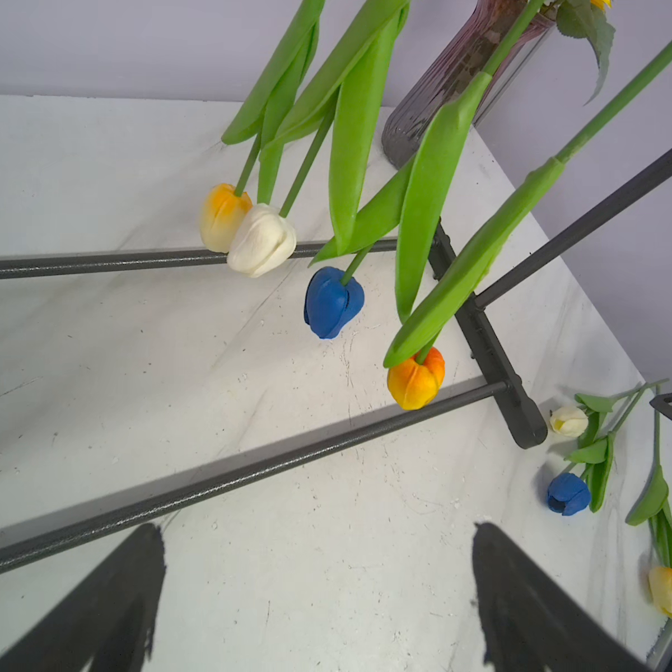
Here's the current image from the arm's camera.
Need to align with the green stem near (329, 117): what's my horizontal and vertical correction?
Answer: It needs 0.1 inches right and 3.6 inches up.
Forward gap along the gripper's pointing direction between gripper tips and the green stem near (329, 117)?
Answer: Looks like 6.0 inches.
